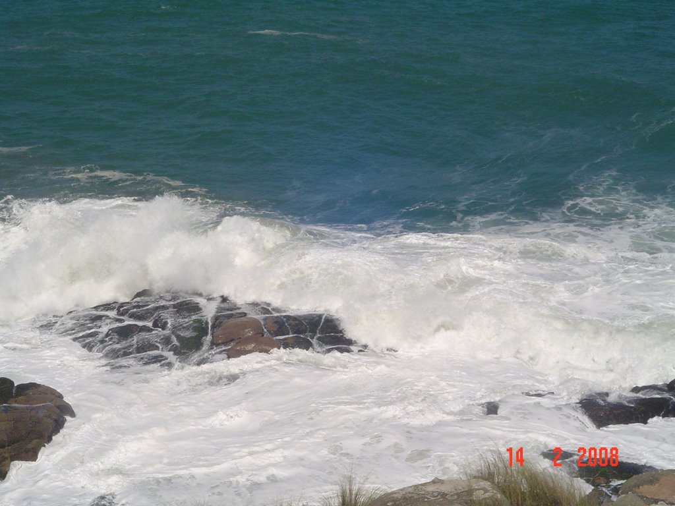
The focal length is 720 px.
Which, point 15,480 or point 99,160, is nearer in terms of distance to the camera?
point 15,480

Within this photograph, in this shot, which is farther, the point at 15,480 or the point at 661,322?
the point at 661,322

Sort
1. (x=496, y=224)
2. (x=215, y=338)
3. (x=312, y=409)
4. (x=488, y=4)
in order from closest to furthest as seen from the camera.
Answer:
(x=312, y=409)
(x=215, y=338)
(x=496, y=224)
(x=488, y=4)

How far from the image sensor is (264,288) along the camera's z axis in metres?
15.1

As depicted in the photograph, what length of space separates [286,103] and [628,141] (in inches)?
441

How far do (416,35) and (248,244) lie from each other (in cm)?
1697

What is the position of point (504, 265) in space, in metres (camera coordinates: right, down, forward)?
(3.61, 0.28, 15.50)

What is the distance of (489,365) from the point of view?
12586mm

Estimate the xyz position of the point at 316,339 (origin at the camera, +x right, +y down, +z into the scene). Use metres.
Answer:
(-0.40, 1.62, 13.39)

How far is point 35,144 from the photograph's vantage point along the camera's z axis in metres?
22.8

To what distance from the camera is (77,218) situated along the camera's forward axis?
17891 mm

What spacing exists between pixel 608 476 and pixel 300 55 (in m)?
22.9

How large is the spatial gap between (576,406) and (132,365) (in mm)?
7402

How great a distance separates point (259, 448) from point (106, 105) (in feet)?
60.3

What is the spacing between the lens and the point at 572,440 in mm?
9836

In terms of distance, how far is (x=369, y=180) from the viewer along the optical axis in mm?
20703

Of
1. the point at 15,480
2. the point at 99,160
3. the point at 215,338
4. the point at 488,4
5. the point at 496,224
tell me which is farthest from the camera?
the point at 488,4

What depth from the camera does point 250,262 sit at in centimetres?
1609

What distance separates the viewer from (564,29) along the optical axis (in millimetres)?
30203

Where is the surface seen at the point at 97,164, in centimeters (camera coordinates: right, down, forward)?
(-723, -267, 2159)

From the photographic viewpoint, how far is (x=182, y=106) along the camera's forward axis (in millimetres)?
25016

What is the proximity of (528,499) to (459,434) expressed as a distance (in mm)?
3310

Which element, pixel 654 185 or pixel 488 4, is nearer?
pixel 654 185
